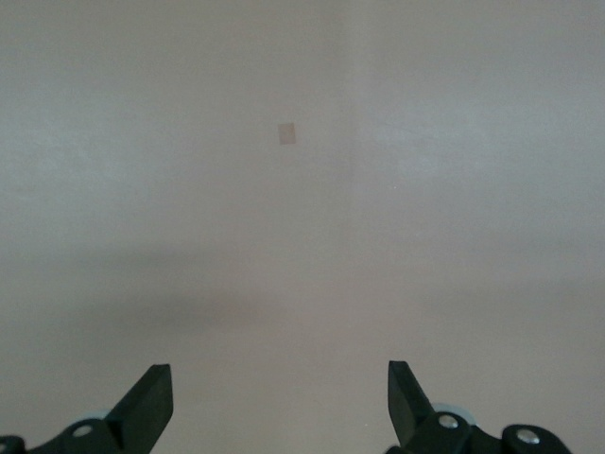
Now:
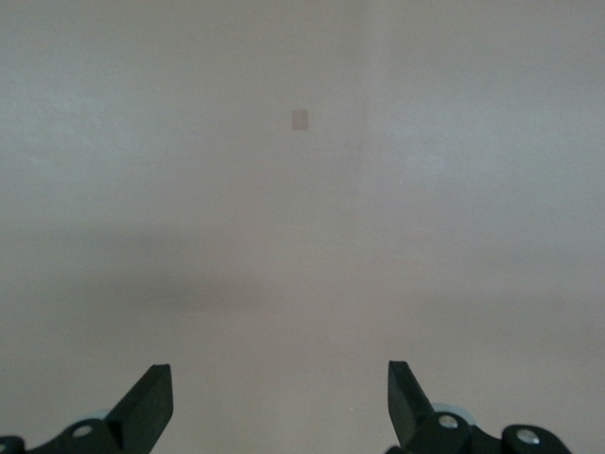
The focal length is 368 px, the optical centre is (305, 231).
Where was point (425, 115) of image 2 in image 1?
[414, 118]
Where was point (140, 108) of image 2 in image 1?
[124, 136]
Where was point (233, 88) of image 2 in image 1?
[216, 108]
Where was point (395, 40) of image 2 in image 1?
[376, 45]
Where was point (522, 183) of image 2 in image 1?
[519, 178]
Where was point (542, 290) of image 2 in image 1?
[551, 286]
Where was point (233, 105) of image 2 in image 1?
[218, 125]
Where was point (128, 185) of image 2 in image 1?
[118, 215]
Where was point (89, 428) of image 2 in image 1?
on the gripper
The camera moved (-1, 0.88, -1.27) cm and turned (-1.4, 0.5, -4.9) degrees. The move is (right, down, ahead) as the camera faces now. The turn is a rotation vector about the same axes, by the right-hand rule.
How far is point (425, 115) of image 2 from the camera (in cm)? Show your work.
In image 1: (414, 118)
Lens distortion: small
With the camera's turn undone = (414, 118) rotated by (1.4, -0.5, 4.9) degrees = (421, 118)
Shift in x = 421 - 425 = -4 px, too small to triangulate
Depth by eye ≈ 53.8 cm
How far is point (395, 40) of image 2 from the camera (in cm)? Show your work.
In image 1: (376, 45)
Lens distortion: small
With the camera's turn undone = (376, 45) rotated by (1.4, -0.5, 4.9) degrees = (390, 41)
Shift in x = 390 - 395 = -5 px, too small to triangulate
Depth by eye ≈ 52.2 cm
